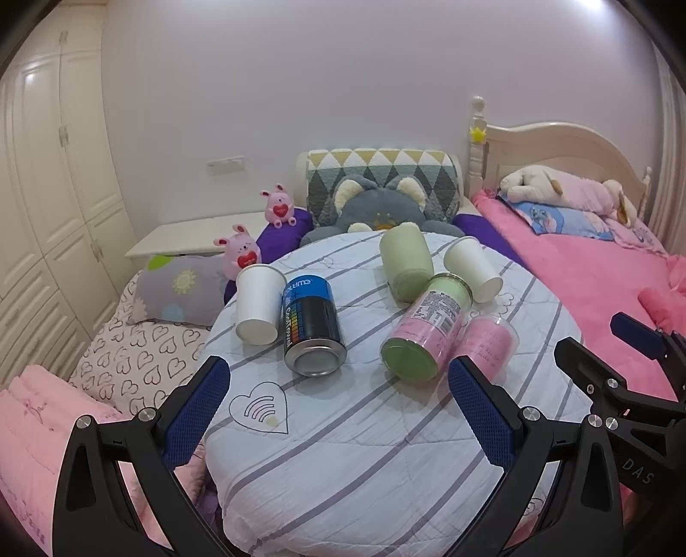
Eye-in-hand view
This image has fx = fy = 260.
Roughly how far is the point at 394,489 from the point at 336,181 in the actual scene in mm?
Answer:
1068 mm
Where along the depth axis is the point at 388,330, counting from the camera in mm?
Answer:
327 mm
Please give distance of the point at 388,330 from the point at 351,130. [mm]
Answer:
1088 mm
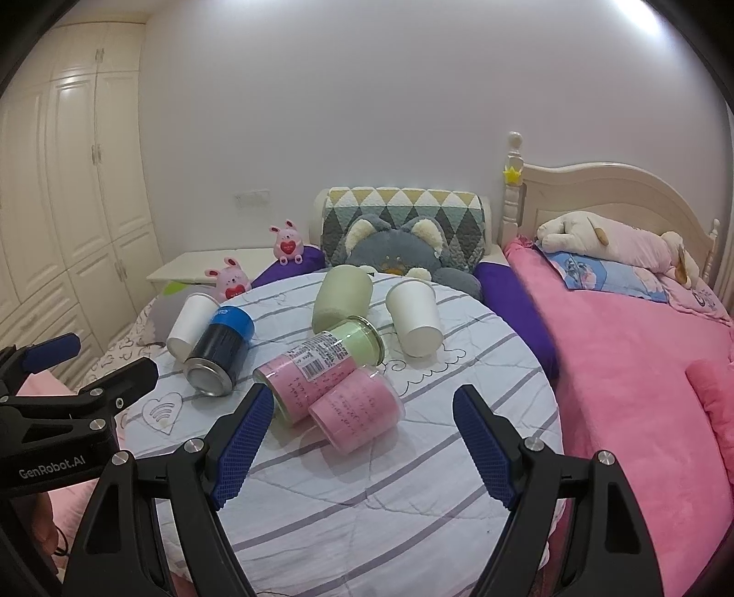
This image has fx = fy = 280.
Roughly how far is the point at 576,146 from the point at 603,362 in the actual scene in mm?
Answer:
1008 mm
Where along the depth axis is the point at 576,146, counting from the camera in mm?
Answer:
824 mm
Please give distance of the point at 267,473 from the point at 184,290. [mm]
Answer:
1212 mm
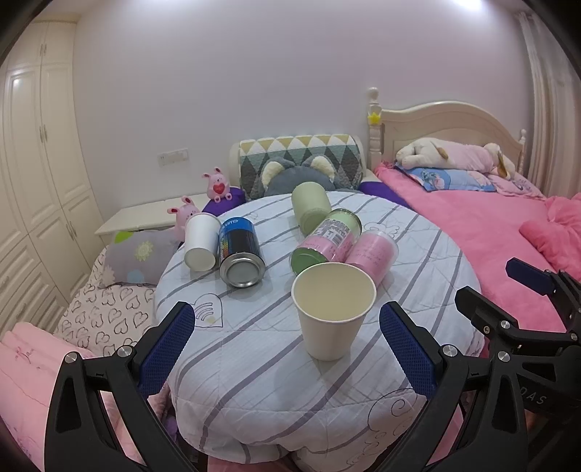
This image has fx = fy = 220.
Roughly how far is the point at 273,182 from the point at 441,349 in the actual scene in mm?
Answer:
1043 mm
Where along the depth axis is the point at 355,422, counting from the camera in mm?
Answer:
150 mm
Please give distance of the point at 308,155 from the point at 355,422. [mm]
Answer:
1153 mm
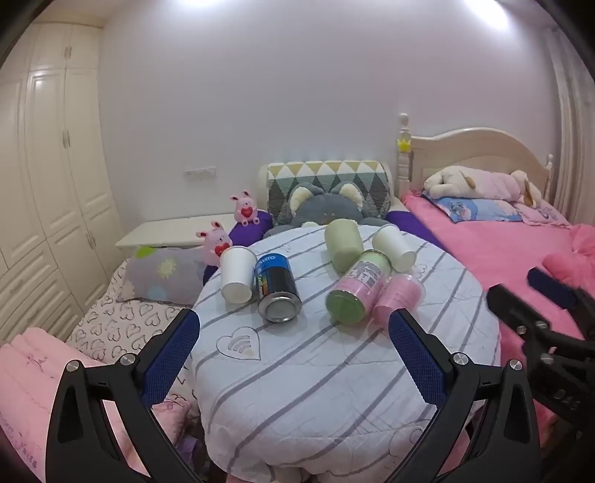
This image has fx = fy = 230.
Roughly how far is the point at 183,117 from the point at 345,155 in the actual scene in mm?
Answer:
1057 mm
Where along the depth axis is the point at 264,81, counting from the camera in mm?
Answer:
1077 mm
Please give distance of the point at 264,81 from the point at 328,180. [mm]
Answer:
702 mm
